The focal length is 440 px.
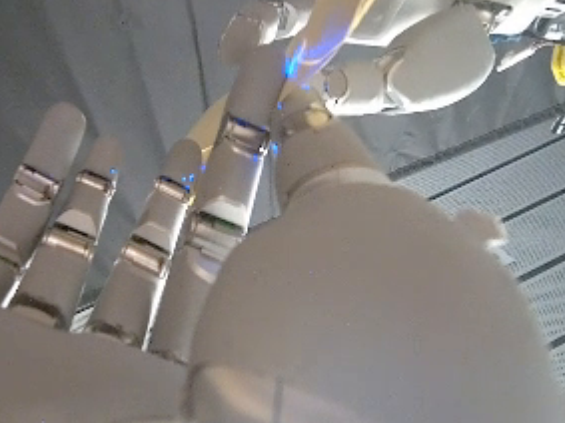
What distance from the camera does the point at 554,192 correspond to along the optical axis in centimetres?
199.4

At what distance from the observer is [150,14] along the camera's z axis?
517mm

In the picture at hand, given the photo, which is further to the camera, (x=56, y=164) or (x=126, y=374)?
(x=56, y=164)

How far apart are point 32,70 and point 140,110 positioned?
5.93 inches

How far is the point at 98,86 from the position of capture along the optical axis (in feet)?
1.75

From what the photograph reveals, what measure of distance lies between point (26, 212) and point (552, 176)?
2.19m

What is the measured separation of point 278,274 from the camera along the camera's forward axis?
64mm

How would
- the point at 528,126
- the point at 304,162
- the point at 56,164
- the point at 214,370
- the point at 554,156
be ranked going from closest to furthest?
the point at 214,370 → the point at 304,162 → the point at 56,164 → the point at 528,126 → the point at 554,156

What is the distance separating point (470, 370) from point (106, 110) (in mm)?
576

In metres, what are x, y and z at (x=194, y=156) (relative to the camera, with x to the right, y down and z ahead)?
(-0.031, -0.018, 0.153)

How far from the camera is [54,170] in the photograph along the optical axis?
4.73 inches

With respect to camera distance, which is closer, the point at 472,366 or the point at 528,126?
the point at 472,366

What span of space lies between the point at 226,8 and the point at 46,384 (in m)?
0.57

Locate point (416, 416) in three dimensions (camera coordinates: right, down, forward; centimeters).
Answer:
(1.4, 2.1, 5.5)

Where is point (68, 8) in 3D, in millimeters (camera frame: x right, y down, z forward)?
(-238, -213, 461)

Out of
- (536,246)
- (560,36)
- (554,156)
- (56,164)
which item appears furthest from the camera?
(554,156)

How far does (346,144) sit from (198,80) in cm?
54.7

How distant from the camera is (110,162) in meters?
0.14

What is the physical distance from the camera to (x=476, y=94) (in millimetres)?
975

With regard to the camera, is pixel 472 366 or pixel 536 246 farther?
pixel 536 246

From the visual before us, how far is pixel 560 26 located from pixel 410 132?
2.179 feet

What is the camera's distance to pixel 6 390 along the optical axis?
0.05 metres

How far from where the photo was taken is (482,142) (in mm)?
1087
